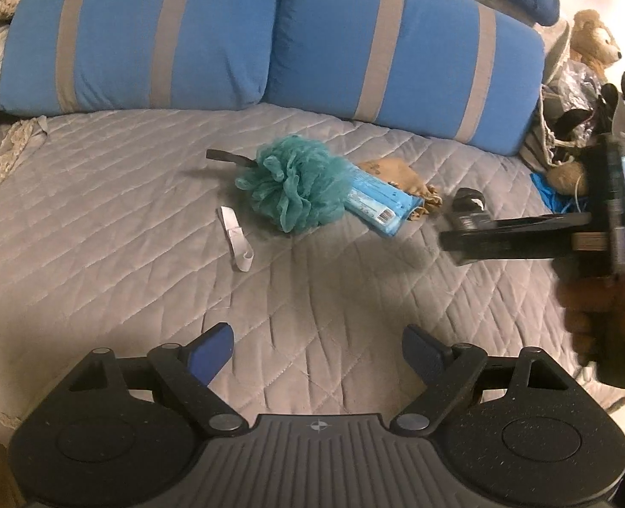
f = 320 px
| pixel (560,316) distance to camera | 34.9 centimeters |
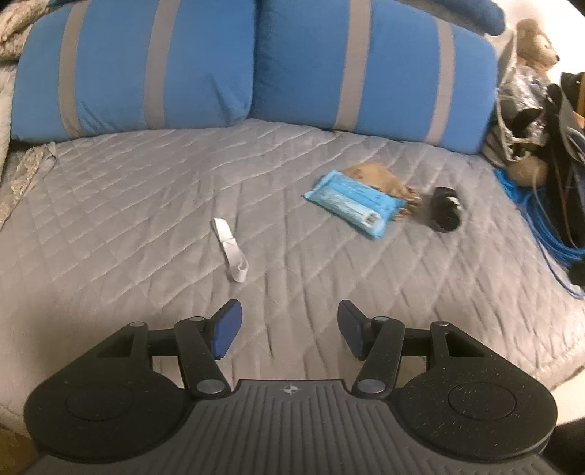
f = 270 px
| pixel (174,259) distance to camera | 28.6 centimeters |
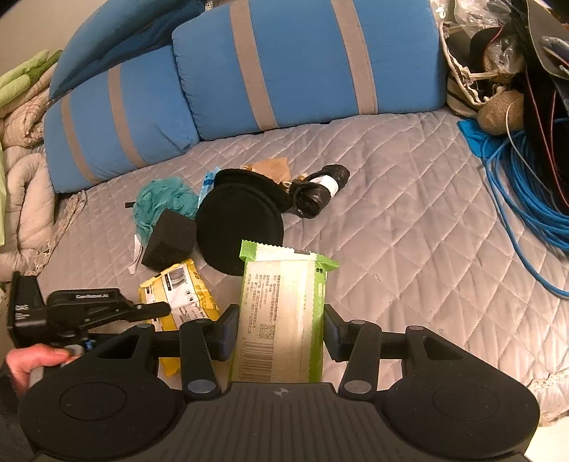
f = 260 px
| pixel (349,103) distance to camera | 47.8 centimeters |
